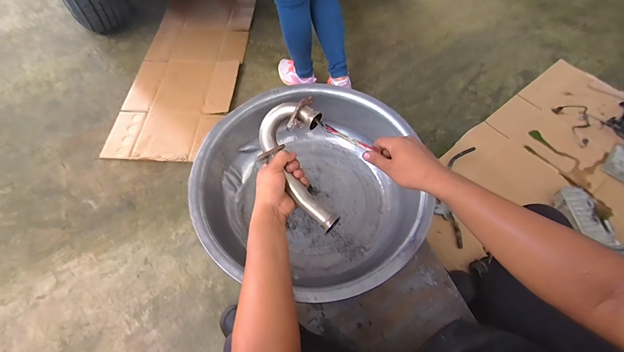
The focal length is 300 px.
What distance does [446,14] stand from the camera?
1698 mm

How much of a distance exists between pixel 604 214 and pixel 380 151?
3.838ft

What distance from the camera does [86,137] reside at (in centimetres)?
127.0

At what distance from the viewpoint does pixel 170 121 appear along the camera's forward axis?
4.358 feet

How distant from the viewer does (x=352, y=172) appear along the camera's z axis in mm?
802

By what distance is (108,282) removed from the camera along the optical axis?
3.283ft

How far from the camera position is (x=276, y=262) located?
44.7 centimetres

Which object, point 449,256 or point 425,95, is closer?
point 449,256

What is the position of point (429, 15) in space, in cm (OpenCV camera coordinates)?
(68.9, -94.4, 174.6)

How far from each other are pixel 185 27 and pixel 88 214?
102.3 centimetres

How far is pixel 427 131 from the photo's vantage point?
1.35 m

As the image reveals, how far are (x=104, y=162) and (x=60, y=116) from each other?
0.35m

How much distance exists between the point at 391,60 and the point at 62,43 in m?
1.69

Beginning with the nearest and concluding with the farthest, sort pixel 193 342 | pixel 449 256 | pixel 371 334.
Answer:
pixel 371 334
pixel 193 342
pixel 449 256

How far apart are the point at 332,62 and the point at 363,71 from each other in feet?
1.26

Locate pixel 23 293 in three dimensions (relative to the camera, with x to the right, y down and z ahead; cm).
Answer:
(-95.8, 38.9, 98.6)

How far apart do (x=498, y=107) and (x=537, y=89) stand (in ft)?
0.76

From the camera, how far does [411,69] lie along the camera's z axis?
1.51 meters

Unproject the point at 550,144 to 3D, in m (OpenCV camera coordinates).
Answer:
(1.029, -0.137, 1.283)

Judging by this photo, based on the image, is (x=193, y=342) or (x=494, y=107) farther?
(x=494, y=107)

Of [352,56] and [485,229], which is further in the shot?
[352,56]

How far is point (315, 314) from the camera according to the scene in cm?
63.7

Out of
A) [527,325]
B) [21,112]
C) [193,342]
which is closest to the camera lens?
[527,325]
